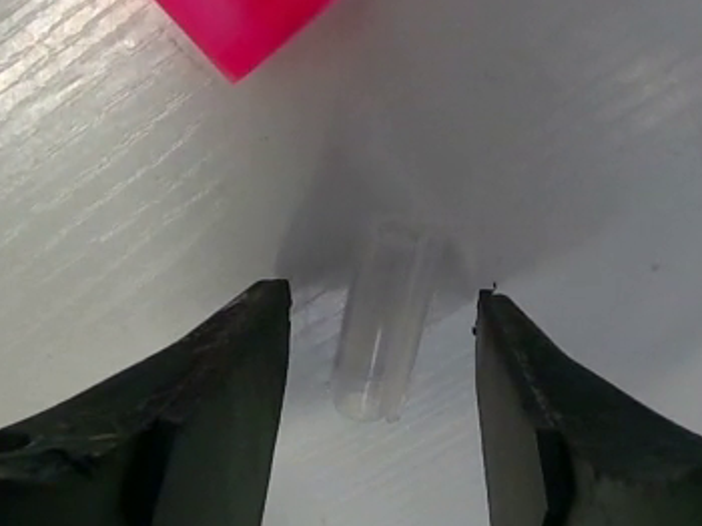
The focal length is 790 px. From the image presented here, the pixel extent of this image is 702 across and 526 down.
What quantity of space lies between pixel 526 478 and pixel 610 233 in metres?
0.08

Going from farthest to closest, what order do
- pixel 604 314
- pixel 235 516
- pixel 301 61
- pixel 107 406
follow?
pixel 604 314 → pixel 301 61 → pixel 235 516 → pixel 107 406

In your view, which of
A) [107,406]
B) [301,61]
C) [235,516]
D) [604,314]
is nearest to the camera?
[107,406]

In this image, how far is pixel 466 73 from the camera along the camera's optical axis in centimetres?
13.7

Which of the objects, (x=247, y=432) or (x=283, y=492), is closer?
(x=247, y=432)

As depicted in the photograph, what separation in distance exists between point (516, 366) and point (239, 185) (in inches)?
2.63

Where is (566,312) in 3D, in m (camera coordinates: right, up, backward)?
(0.045, -0.010, -0.161)

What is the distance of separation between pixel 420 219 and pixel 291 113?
32 millimetres

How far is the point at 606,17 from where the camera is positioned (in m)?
0.13

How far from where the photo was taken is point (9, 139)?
5.52 inches

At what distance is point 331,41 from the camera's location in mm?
134

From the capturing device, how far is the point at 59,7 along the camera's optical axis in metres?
0.13

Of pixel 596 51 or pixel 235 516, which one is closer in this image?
pixel 235 516

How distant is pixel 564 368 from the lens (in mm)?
101

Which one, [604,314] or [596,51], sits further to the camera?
[604,314]

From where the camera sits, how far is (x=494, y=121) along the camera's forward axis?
142 mm

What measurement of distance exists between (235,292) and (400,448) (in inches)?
2.05

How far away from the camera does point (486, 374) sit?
0.12 metres

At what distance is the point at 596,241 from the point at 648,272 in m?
0.01

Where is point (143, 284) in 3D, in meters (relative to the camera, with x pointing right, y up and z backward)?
(-0.039, -0.004, -0.154)

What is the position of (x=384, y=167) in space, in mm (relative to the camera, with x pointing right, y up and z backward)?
(6, 18, -145)

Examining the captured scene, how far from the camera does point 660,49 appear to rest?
0.14 meters
